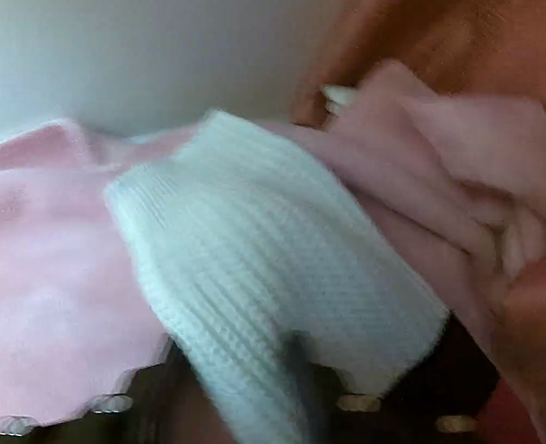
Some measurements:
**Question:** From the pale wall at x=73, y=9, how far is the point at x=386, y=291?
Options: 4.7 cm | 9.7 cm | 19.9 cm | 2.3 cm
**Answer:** 19.9 cm

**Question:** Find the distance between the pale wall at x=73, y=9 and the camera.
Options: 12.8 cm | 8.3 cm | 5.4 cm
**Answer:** 12.8 cm

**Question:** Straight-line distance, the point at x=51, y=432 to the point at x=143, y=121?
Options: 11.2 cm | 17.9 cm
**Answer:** 17.9 cm

